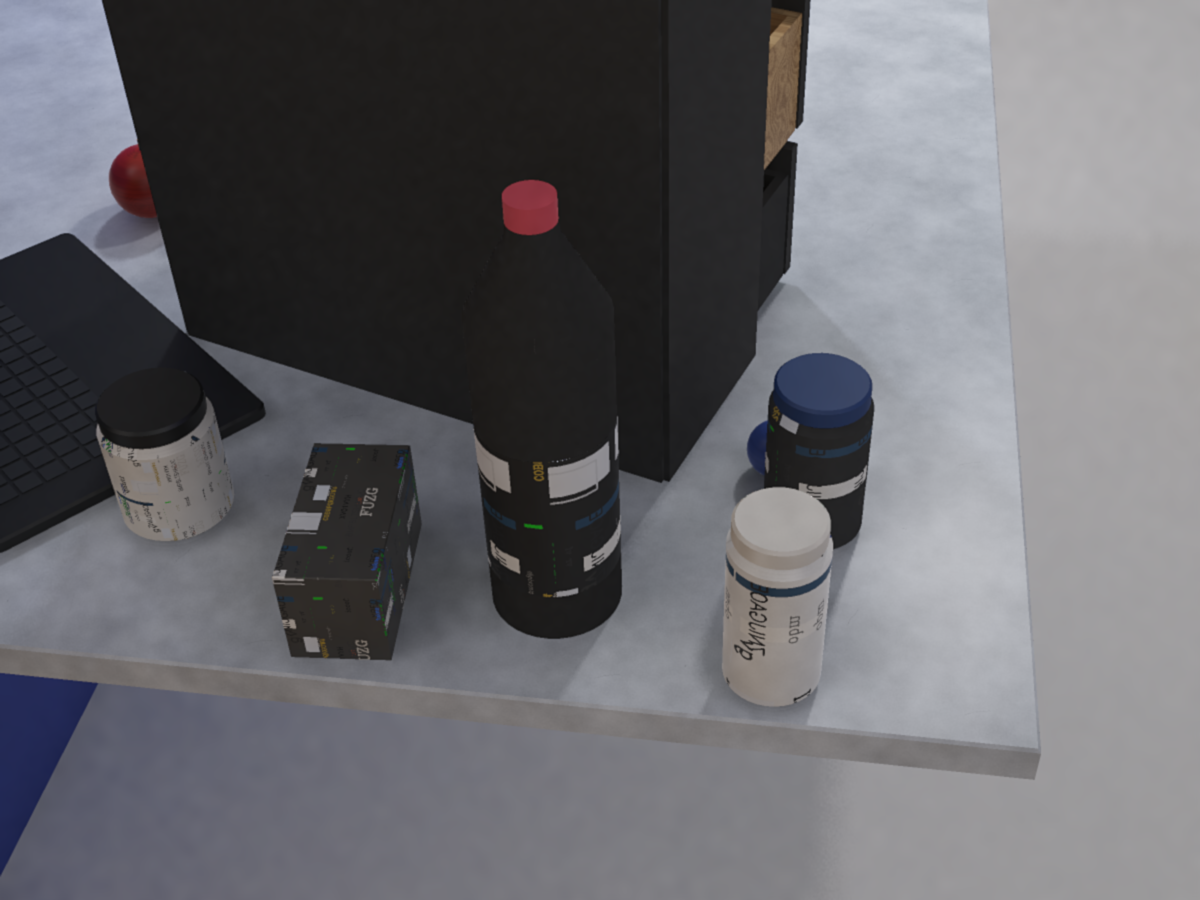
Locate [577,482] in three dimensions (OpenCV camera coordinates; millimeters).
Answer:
(-13, 19, 936)

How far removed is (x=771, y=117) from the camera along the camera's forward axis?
3.809ft

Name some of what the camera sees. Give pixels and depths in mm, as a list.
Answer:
- jar (822, 436): 998 mm

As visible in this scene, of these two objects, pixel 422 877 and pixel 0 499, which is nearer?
pixel 0 499

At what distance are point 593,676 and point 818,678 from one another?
0.142 meters

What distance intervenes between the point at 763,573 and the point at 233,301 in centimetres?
54.0

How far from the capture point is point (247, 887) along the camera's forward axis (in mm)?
1926

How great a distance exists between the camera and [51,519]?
1.109 meters

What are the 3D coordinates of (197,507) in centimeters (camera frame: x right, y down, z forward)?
(-27.9, 4.0, 108.3)

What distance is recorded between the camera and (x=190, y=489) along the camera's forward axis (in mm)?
1071

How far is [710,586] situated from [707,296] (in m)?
0.203

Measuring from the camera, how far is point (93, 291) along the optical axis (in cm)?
131.3

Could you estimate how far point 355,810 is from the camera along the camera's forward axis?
200.7cm

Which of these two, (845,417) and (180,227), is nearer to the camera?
(845,417)

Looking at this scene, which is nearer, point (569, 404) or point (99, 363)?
point (569, 404)

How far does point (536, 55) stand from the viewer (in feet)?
3.108

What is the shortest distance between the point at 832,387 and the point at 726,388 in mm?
196

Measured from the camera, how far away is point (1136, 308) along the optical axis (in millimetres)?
2756
